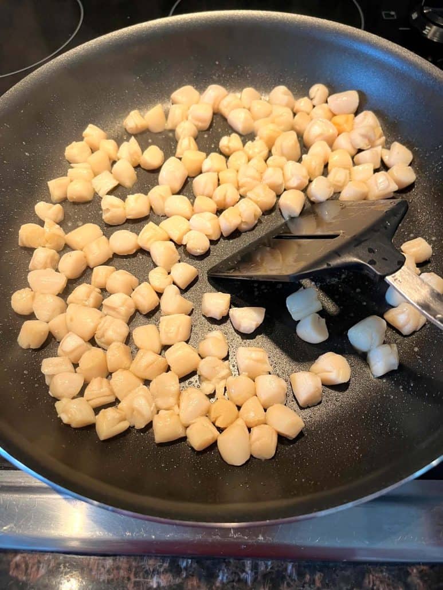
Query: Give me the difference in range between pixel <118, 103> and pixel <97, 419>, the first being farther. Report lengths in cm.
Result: 11.9 cm
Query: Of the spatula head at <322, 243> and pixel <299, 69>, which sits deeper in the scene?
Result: pixel <299, 69>
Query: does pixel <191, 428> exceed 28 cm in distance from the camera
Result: yes
